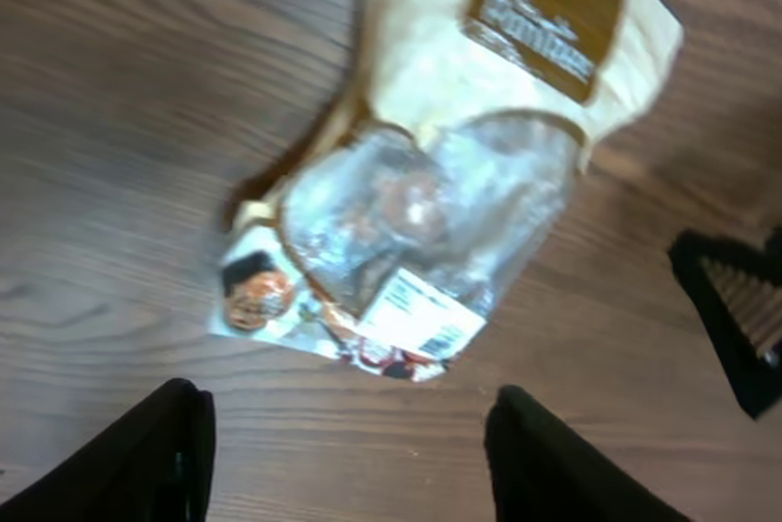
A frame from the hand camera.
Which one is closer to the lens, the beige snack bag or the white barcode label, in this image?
the beige snack bag

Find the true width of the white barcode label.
about 4.8 cm

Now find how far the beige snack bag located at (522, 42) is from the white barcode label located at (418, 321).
about 13.2 cm

